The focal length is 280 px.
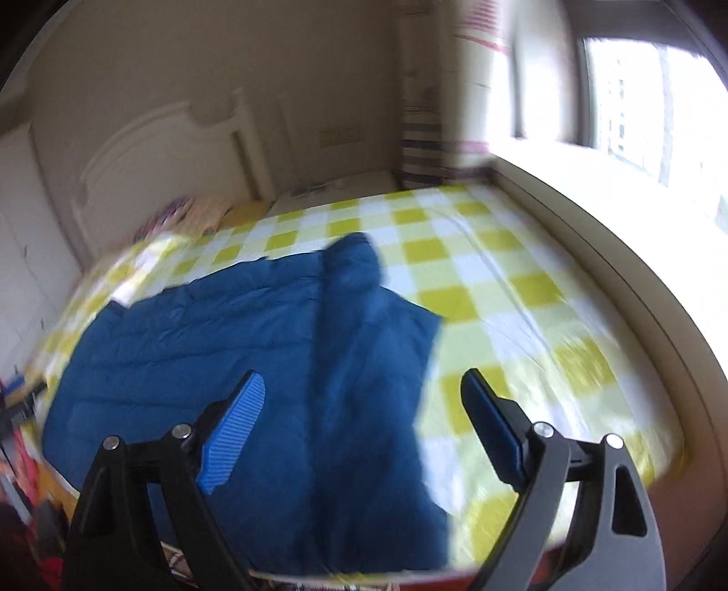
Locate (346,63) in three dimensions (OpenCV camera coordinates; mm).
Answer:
(-69, -949, 828)

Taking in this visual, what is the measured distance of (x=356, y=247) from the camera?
0.337 m

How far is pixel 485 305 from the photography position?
277 mm

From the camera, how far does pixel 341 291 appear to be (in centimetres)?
29.1

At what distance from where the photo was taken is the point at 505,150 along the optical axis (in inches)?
18.48

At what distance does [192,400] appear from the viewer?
0.218 meters

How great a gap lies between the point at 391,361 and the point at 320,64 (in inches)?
46.73

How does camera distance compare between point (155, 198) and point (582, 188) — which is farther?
point (155, 198)

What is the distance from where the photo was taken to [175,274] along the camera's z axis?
1.598 ft

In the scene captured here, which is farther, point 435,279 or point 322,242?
point 322,242

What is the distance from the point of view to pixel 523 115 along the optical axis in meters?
0.545

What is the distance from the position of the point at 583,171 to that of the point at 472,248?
0.337m

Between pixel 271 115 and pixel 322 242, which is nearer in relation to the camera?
pixel 322 242

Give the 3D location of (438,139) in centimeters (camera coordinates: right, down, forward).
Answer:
(23.3, -49.7, 74.8)

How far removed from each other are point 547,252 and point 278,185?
115.9 cm

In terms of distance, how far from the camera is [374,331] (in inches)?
9.65

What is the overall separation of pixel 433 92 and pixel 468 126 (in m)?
0.402

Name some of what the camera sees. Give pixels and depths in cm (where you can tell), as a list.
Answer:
- large blue quilted jacket (254, 345): 26.2 cm
- yellow-and-white checked sheet (510, 291): 28.5 cm
- window (637, 104)
